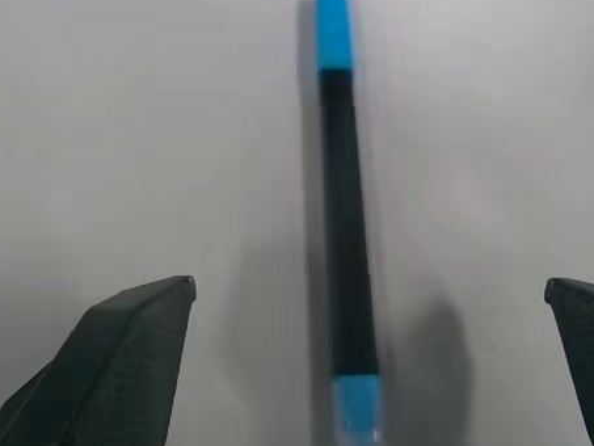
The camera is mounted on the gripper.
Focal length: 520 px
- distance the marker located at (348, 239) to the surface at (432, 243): 24 mm.
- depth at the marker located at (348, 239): 121 mm.
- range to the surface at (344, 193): 127 mm.
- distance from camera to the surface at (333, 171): 130 mm.
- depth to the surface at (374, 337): 112 mm.
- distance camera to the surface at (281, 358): 117 mm.
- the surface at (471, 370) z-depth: 115 mm.
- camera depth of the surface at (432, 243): 130 mm.
